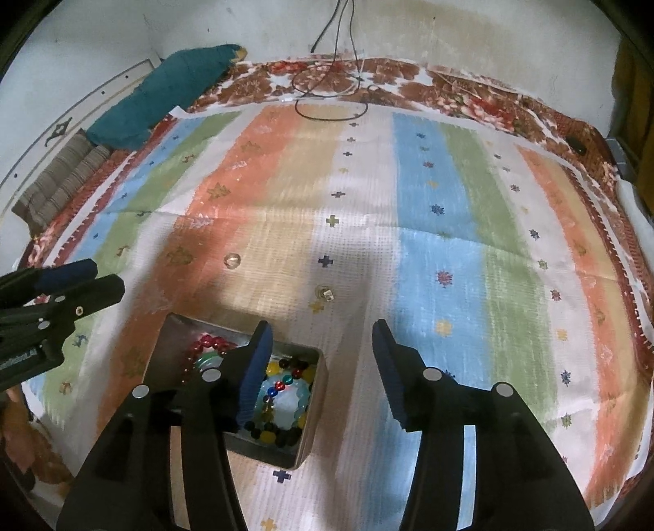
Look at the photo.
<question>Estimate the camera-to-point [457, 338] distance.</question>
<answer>It's 227 millimetres away.</answer>
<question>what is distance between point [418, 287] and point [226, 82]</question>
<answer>About 914 millimetres.</answer>
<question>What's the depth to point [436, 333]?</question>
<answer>It's roughly 232 millimetres from the lens.</answer>
